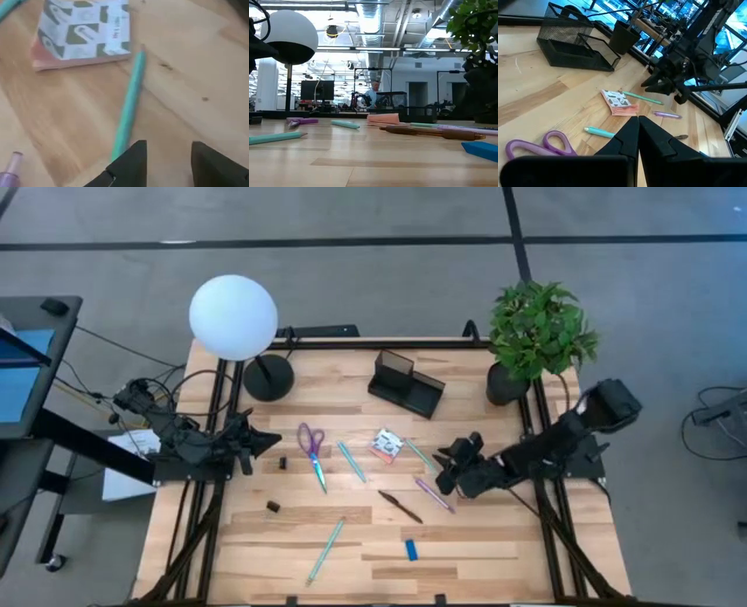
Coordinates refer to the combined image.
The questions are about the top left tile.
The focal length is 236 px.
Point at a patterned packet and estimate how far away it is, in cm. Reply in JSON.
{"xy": [83, 30], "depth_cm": 19.5}
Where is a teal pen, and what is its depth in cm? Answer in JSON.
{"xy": [128, 111], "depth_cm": 14.9}
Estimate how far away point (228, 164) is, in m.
0.080
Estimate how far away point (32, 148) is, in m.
0.143
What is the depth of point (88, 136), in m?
0.144
